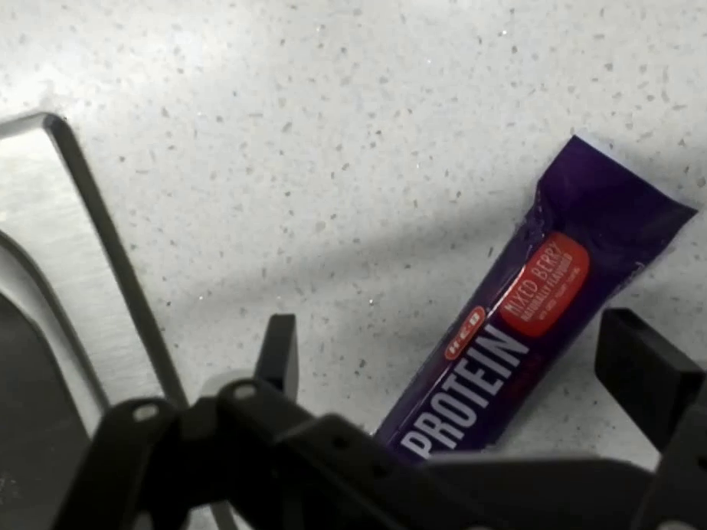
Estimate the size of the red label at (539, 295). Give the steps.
Actual size ≈ 3.5 cm
Endpoints: (516, 329), (577, 242)
Apparent size = sqrt((577 - 516)^2 + (329 - 242)^2) = 106 px
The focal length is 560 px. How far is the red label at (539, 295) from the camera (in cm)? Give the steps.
Distance = focal length * actual size / apparent size = 560 * 3.5 / 106 = 18.5 cm
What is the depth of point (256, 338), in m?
0.218
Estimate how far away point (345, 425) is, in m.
0.095
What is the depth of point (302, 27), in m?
0.190
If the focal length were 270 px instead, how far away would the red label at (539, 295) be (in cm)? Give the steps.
Distance = focal length * actual size / apparent size = 270 * 3.5 / 106 = 8.9 cm
